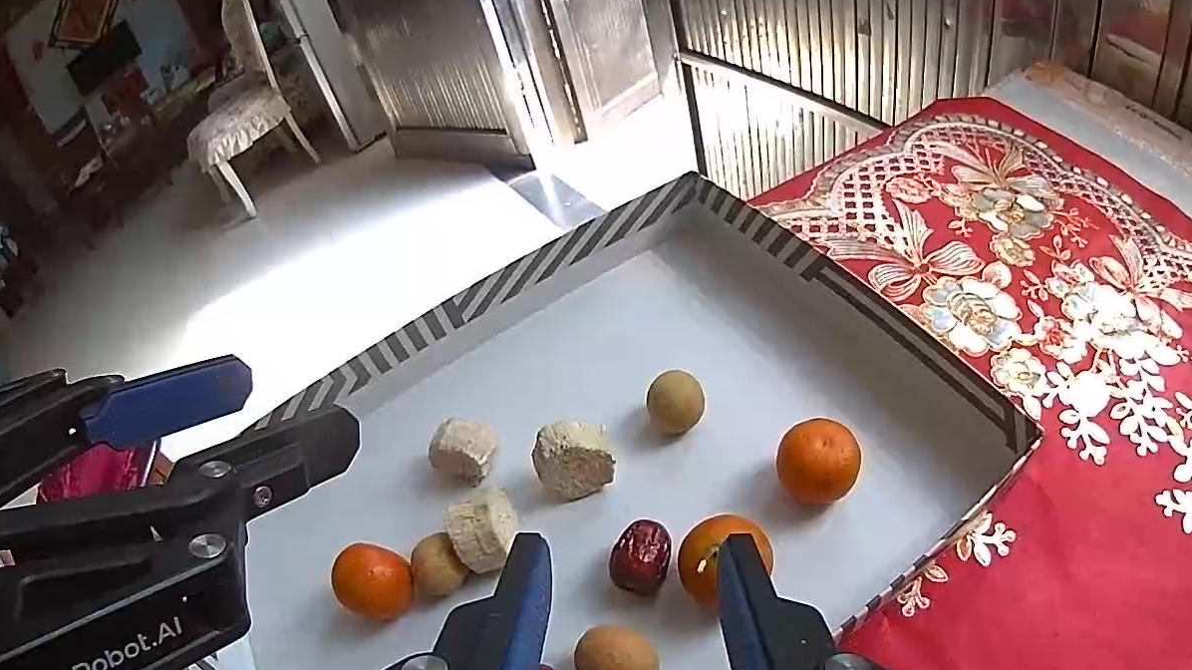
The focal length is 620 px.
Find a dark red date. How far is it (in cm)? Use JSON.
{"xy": [643, 555], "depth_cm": 21.2}
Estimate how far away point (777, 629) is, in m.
0.090
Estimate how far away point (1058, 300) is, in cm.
25.9
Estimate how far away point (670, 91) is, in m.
1.133
